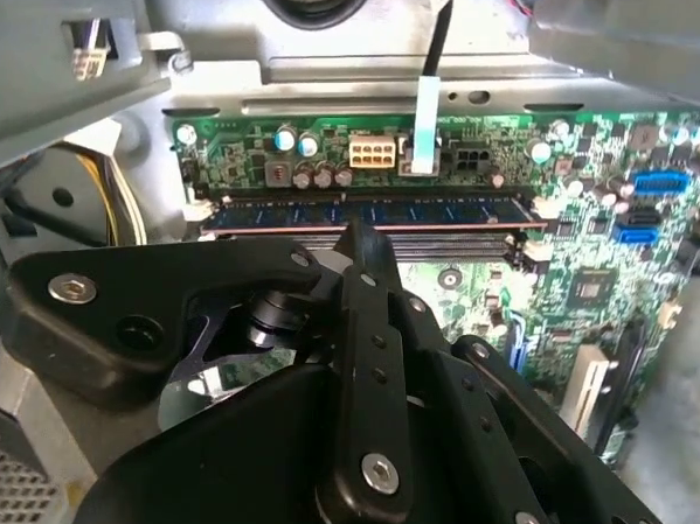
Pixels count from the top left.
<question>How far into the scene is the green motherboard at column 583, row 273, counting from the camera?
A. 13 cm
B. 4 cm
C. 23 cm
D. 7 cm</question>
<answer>C</answer>
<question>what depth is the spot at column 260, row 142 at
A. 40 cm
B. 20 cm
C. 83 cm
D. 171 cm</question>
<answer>B</answer>
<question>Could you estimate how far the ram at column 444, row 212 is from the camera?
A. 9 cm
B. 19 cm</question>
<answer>B</answer>
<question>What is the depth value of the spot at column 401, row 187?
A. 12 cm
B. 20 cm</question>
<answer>B</answer>
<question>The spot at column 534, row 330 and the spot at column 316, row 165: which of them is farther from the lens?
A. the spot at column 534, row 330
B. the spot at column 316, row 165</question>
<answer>A</answer>
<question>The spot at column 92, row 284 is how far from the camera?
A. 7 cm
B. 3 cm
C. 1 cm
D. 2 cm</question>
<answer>A</answer>
